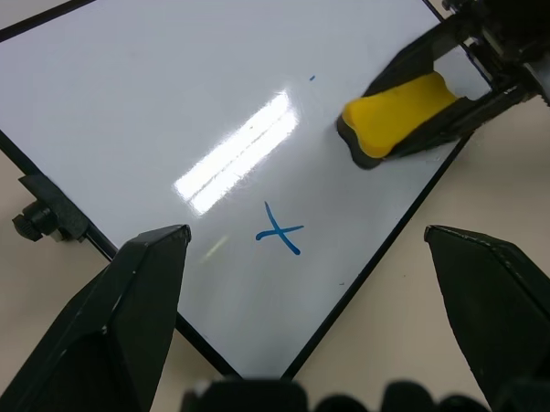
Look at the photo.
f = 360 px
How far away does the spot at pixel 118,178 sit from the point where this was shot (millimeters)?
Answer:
160 mm
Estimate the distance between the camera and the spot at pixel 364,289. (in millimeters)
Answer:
188 mm
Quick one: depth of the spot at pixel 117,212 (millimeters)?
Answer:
156 mm
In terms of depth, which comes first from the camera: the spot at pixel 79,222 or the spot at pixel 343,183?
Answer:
the spot at pixel 79,222
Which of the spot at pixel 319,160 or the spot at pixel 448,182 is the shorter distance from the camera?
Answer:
the spot at pixel 319,160
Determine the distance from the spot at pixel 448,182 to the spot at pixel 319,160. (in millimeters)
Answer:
94 mm
